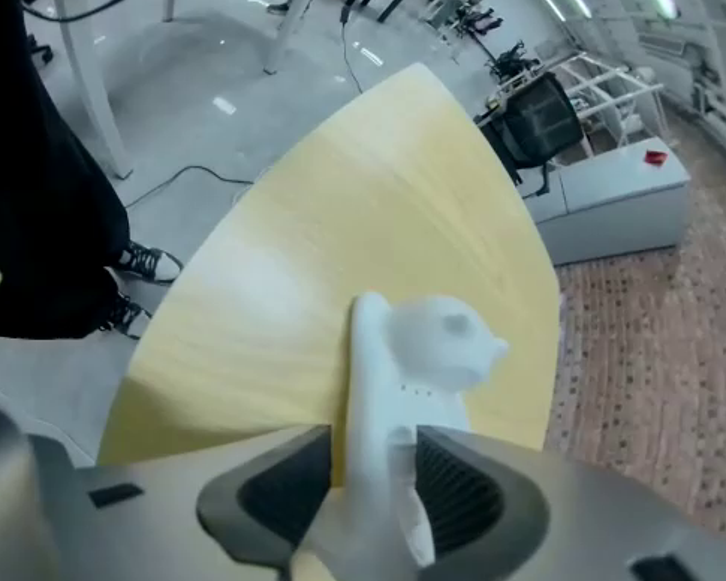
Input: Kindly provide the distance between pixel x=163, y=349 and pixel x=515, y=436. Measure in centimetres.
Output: 38.3 centimetres
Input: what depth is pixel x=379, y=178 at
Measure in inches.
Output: 6.3 inches
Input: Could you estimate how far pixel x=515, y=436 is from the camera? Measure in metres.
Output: 0.238 metres
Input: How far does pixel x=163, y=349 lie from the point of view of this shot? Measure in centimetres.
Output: 7.3 centimetres
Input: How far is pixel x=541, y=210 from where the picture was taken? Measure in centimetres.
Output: 129.0 centimetres
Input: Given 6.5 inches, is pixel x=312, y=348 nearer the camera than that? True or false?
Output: True
